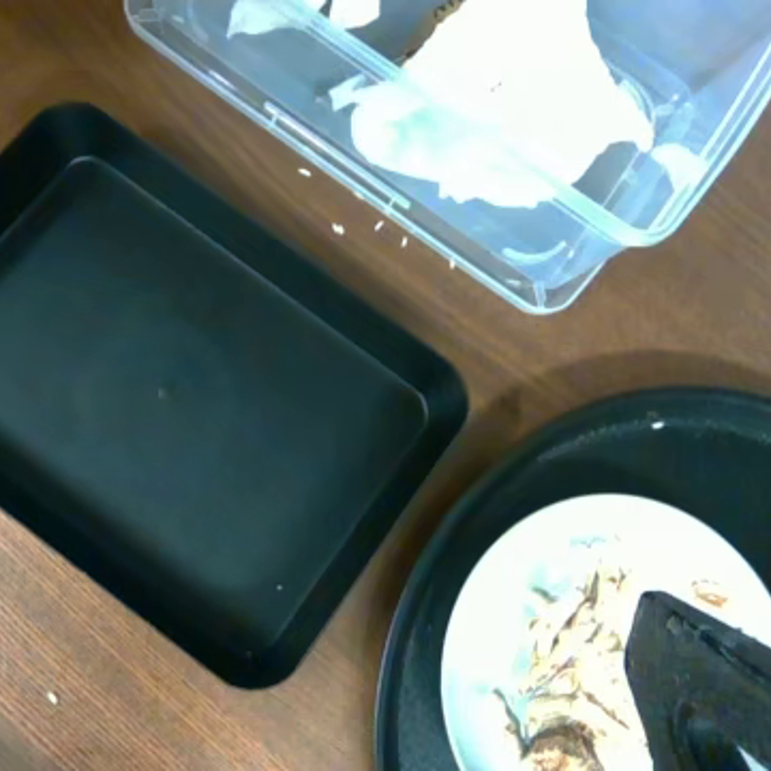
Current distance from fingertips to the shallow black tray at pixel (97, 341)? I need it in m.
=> Approx. 0.308 meters.
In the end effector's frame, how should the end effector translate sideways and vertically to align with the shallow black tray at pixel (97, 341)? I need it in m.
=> Left 0.109 meters and down 0.072 meters.
